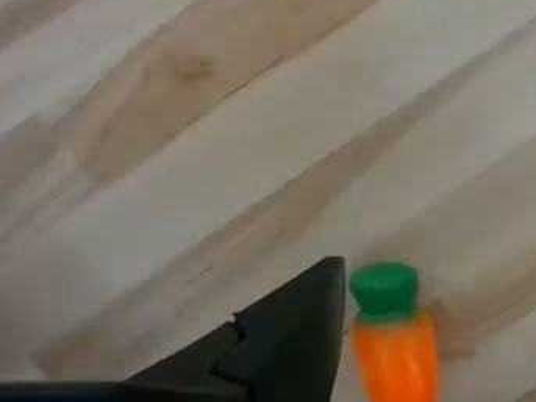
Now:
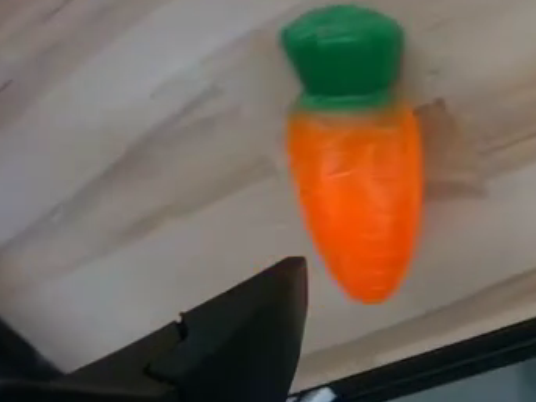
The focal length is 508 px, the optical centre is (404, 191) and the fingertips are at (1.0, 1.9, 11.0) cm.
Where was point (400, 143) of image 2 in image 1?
[422, 335]
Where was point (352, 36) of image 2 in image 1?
[393, 284]
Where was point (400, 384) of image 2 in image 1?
out of view
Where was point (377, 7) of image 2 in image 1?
[401, 258]
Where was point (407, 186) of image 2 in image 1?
[429, 360]
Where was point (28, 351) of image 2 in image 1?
out of view
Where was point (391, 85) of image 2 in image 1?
[414, 304]
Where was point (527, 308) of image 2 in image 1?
out of view
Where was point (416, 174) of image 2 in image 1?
[433, 350]
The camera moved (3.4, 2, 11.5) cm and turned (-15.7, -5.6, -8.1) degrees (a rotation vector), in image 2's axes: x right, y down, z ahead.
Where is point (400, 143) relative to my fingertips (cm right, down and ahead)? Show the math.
Match in image 1: (422, 335)
Lens distortion: small
With the camera's turn undone = (422, 335) rotated by (15.7, 5.6, 8.1) degrees = (460, 197)
Shift in x = 460 - 400 = 60 px
Pixels from centre = 460 - 404 = 56 px
Depth = (focal length * move right - pixels from centre * move ahead) / shift = (508 * 3.4 - 56 * 11.5) / 60 = (1727.2 - 644) / 60 = 1083.2 / 60 = 18.1 cm
Right of the camera = (x - centre x) * depth / focal length = (400 - 404) * 18.1 / 508 = -0.1 cm
Down from the camera = (y - centre y) * depth / focal length = (143 - 191) * 18.1 / 508 = -1.7 cm
From the fingertips = (right, down, depth) - fingertips = (-0.1, -1.7, 18.1) - (1.0, 1.9, 11.0) = (-1.1, -3.6, 7.1) cm
Would closing now pinch that exact spot? no
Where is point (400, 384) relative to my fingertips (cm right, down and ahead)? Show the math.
Match in image 1: out of view, so can't triangulate
Depth ~ 28.4 cm
Right of the camera = (x - centre x) * depth / focal length = (400 - 404) * 28.4 / 508 = -0.2 cm
Down from the camera = (y - centre y) * depth / focal length = (384 - 191) * 28.4 / 508 = 10.8 cm
From the fingertips = (right, down, depth) - fingertips = (-0.2, 10.8, 28.4) - (1.0, 1.9, 11.0) = (-1.2, 8.9, 17.4) cm
Would closing now pinch that exact spot? no
